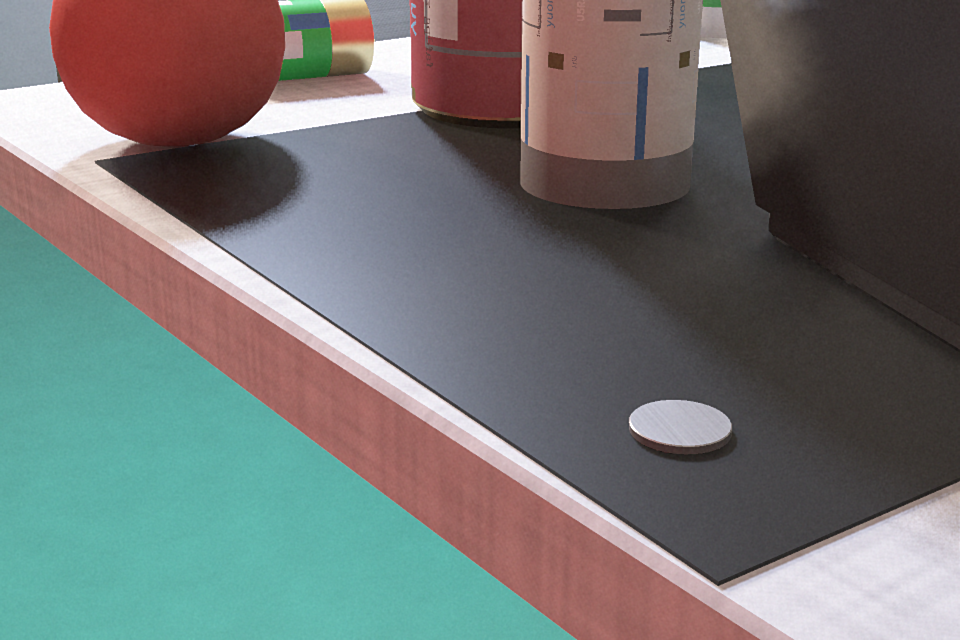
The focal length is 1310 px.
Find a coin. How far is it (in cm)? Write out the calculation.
Location: (680, 427)
Opposite edges: (629, 427), (731, 427)
Size in the image = 731 - 629 = 102 px
Physical size: about 2.0 cm
Distance from the camera = focal length * physical size / size in the image = 1310 * 2.0 / 102 = 25.7 cm
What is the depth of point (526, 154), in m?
0.406
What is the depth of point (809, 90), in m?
0.317
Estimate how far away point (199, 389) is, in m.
2.045
